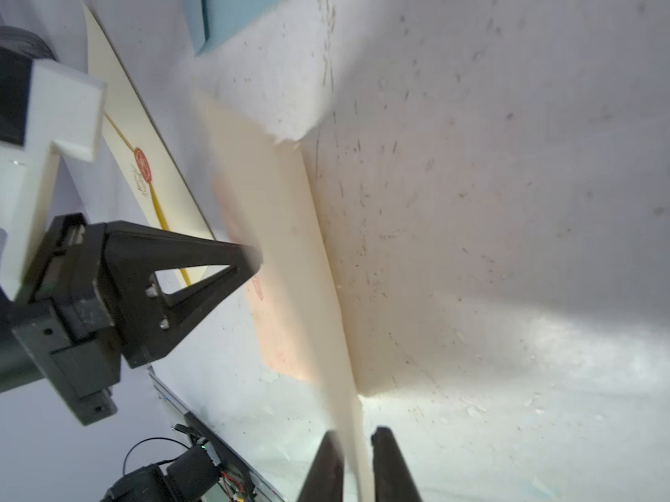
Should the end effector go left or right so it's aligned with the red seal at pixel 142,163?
left

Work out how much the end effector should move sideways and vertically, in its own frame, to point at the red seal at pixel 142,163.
left by 198 mm, up by 42 mm

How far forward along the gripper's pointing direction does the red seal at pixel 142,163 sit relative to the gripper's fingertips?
about 233 mm

